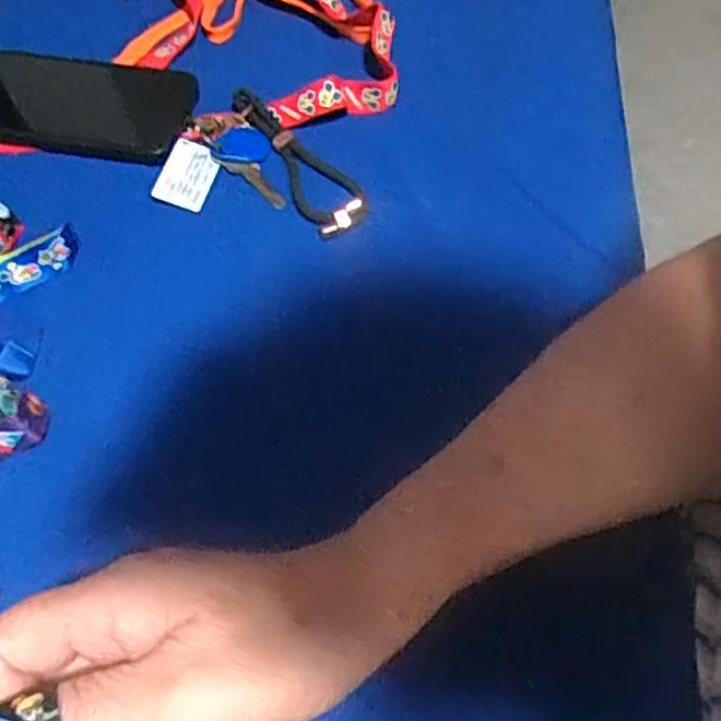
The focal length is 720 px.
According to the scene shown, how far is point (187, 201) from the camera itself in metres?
0.44

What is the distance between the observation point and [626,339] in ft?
1.00

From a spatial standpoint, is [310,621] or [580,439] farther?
[580,439]

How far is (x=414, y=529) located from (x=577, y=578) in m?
0.13

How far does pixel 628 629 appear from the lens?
0.32 m

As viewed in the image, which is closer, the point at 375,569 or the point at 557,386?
the point at 375,569

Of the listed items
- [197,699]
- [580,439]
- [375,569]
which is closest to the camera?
[197,699]

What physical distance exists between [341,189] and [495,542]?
0.25 meters

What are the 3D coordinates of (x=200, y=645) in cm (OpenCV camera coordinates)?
(-4.7, 8.4, 21.2)

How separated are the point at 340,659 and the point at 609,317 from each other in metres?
0.18

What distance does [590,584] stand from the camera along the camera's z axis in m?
0.34

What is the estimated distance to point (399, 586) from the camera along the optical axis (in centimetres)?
24.2

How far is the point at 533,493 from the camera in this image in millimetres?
272

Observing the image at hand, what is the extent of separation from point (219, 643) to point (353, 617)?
4.3 centimetres

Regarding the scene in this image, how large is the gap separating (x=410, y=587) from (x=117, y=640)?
3.74 inches

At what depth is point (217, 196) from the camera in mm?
444

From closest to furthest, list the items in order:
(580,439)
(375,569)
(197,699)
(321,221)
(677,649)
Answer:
(197,699)
(375,569)
(580,439)
(677,649)
(321,221)

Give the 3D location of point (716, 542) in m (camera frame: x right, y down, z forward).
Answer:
(0.169, 0.086, 0.343)

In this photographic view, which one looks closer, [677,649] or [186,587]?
[186,587]

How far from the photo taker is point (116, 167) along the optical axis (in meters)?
0.45

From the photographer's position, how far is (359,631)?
230 millimetres

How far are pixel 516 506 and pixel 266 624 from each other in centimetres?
10.3

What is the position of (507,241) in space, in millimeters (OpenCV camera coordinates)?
(87, -70, 429)
